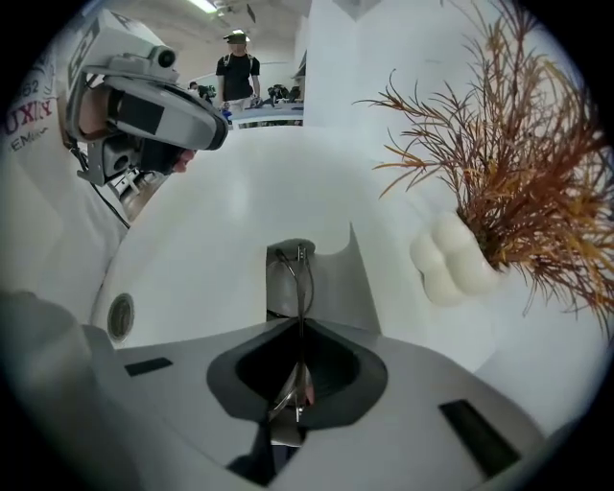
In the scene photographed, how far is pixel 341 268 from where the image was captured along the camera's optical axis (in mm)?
150

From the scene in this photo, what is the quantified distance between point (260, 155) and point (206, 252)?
27.4 centimetres

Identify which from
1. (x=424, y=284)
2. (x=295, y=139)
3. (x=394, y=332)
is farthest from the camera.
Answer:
(x=295, y=139)

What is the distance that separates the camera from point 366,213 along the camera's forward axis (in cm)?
20.2

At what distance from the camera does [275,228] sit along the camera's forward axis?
176 millimetres

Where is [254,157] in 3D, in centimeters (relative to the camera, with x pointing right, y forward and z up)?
(-12.1, 30.1, 20.9)

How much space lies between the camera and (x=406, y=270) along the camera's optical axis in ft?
0.50

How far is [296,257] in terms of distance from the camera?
0.15 metres

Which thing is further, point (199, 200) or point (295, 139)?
point (295, 139)

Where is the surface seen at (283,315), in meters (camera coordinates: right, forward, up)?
(-0.022, 0.132, -0.068)

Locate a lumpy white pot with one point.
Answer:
(451, 258)

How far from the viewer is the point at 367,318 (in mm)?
122

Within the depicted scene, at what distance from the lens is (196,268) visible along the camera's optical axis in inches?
5.50

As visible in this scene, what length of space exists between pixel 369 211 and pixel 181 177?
1.343ft

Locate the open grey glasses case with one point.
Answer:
(326, 272)

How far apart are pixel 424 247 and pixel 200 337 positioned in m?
0.25

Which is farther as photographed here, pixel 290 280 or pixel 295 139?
pixel 295 139

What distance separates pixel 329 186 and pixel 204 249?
0.693ft

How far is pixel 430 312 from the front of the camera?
0.403 ft
